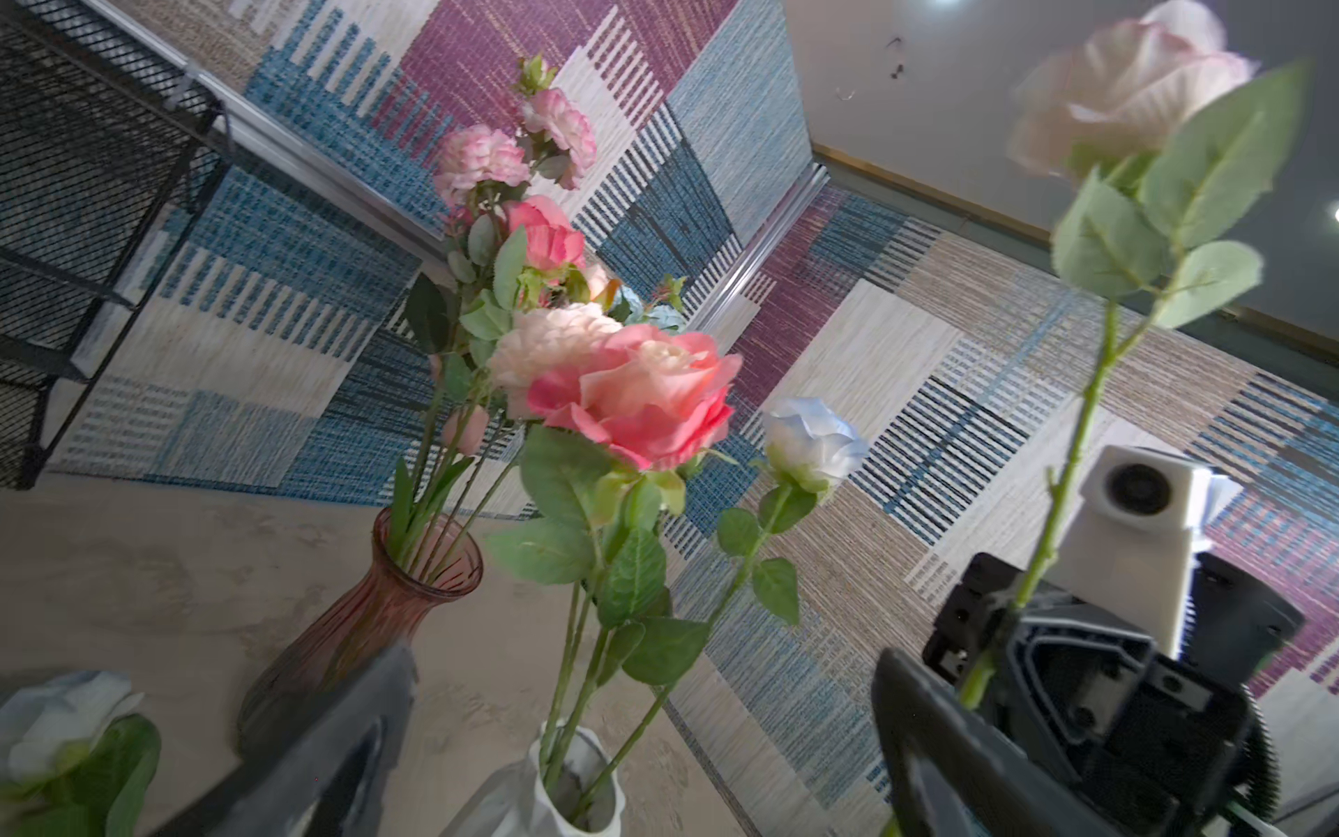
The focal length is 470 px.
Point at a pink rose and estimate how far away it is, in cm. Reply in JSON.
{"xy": [639, 399], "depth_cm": 16.9}
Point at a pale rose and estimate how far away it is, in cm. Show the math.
Location: (1113, 94)
Edges: (1092, 37), (1154, 150)
Size in the image = √((1154 − 1092)² + (150 − 37)²) = 129 px
Real size ≈ 4.8 cm
Distance = focal length × real size / size in the image = 470 × 4.8 / 129 = 17.5 cm
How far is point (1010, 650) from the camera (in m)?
0.17
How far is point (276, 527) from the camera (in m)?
0.58
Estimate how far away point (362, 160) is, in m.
0.50
